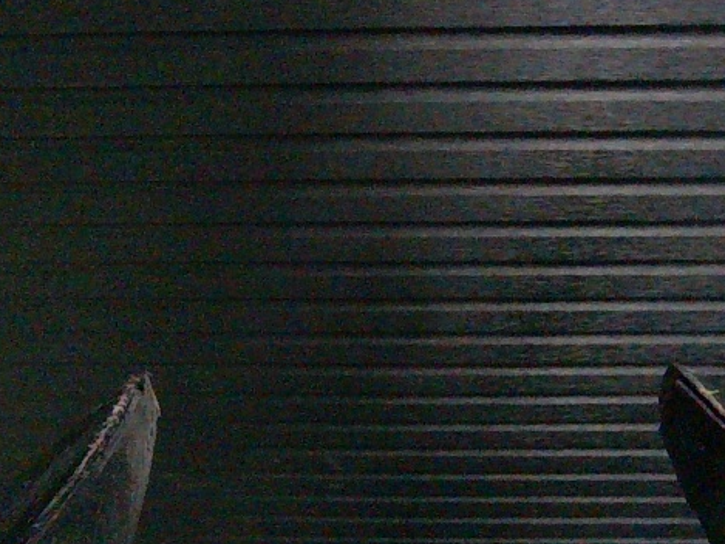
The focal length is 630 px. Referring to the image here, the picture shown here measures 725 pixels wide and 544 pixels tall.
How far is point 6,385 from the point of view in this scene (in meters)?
0.369

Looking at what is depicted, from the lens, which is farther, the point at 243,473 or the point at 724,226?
the point at 243,473

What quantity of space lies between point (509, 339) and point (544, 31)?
0.164 m

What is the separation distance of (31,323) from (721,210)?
36.8 centimetres

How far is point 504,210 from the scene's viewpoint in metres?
0.303

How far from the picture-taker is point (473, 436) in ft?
1.262

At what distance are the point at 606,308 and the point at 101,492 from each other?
306 millimetres

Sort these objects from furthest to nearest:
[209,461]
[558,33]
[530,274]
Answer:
[209,461]
[530,274]
[558,33]

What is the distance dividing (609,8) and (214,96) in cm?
17.2

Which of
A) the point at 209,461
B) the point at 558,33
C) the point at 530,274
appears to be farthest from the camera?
the point at 209,461

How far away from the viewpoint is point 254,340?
13.70 inches

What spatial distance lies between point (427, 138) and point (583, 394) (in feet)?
0.609

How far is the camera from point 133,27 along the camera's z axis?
0.257 m

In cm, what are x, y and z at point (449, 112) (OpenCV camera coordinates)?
(3.9, -7.2, 27.6)

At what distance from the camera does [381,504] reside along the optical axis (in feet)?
1.365

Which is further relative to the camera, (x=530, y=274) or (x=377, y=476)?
(x=377, y=476)

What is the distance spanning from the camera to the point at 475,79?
0.268 meters

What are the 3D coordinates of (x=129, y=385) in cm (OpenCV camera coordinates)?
(-3.5, 1.7, 9.3)

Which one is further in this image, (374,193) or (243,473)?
(243,473)

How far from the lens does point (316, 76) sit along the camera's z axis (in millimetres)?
267

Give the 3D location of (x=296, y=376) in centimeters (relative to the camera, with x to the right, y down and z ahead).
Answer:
(-3.9, 6.0, 36.1)

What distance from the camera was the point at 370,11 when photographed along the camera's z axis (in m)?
0.252
